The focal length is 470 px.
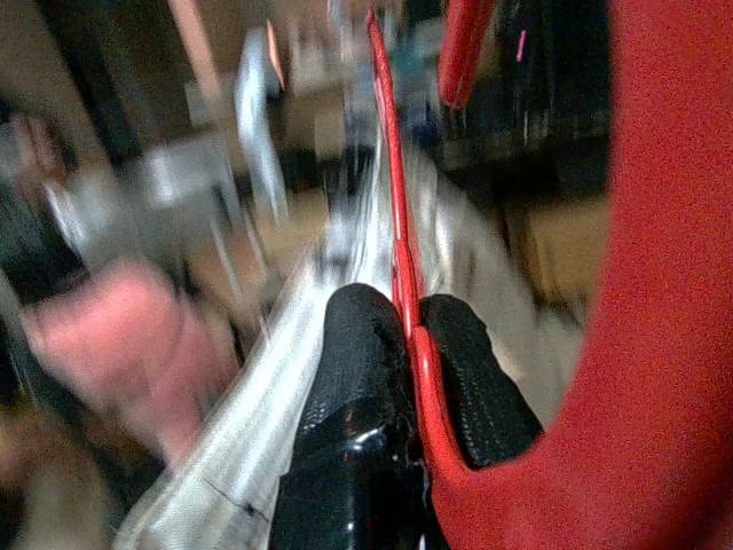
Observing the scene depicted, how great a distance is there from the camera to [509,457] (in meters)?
0.061

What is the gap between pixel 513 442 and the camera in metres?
0.061

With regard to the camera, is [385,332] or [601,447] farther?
[385,332]

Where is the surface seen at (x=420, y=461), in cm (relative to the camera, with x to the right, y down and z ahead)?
(0.7, 2.5, 6.1)

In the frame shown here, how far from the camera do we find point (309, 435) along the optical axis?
0.200ft

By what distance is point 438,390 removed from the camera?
2.56 inches

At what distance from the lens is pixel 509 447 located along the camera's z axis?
0.061 metres

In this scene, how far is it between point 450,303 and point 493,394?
0.025 meters

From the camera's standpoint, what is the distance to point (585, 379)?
50mm

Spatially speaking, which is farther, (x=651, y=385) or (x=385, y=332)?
(x=385, y=332)

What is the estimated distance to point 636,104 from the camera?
4.6 centimetres

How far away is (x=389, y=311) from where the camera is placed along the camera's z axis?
0.267 feet

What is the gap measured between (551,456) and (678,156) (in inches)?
1.30

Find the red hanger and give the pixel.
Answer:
(400, 230)

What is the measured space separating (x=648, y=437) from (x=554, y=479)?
0.011 m

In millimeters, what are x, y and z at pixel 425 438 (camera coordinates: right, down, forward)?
(8, 22, 61)
